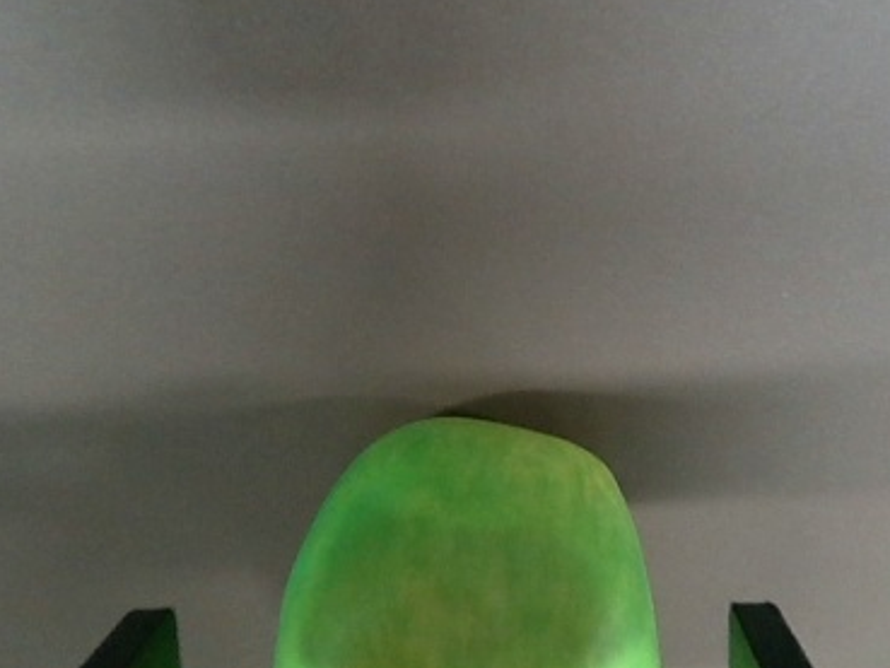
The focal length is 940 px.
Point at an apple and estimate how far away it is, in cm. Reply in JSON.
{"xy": [471, 659], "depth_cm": 15.8}
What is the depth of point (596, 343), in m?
0.20
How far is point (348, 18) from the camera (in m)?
0.17
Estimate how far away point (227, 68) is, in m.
0.18
